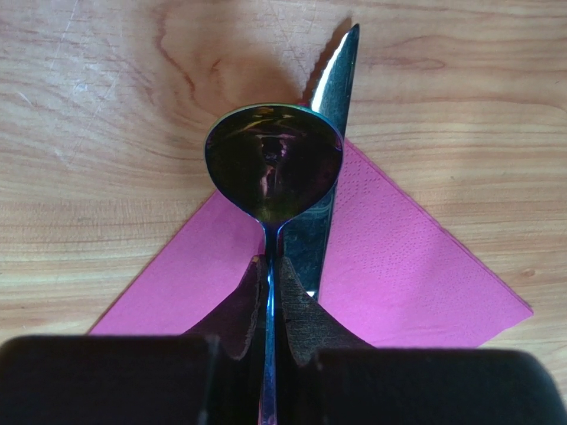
dist the point at (542, 159) to the point at (64, 286) (inches)? Just the number.
Answer: 7.8
Which one is less deep in the scene, the spoon at (273, 163) or the point at (487, 221)?
Answer: spoon at (273, 163)
The point at (204, 195) is how far from the spoon at (273, 163) (inches)? Just the number.
Answer: 1.3
In this picture, how far from the camera is the point at (204, 195) (inches)? Just the number.
Answer: 5.3
Could you check if the point at (307, 56) is closer to the camera than 6 inches? Reply YES or NO.
Answer: YES
How far from the point at (307, 56) is the point at (93, 166) (inches)? Just the number.
Answer: 2.9
What's the z-distance of the point at (93, 166) from the camera (inches)? Just the number.
Answer: 4.7
Is the point at (332, 267) nearer the camera than the point at (64, 286) is? Reply YES or NO.
Answer: NO
